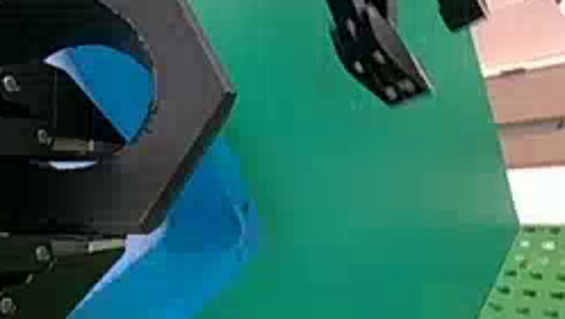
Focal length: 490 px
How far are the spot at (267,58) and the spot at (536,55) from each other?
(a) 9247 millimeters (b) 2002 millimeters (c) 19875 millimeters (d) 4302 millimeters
(b)
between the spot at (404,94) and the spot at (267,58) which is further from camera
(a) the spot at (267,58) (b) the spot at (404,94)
(a)
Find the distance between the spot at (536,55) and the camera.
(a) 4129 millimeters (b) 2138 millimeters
(b)
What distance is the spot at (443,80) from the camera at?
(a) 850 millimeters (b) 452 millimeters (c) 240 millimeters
(a)
